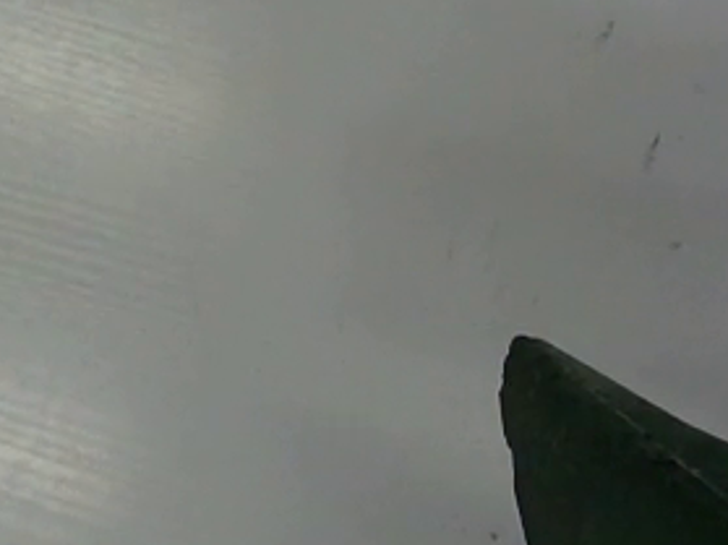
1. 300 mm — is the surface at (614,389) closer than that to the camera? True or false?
true
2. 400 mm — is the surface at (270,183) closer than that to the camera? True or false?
true
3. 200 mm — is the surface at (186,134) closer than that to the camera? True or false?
false
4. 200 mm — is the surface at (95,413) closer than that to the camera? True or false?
false
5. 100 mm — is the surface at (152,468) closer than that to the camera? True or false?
false
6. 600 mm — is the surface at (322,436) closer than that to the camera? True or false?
true
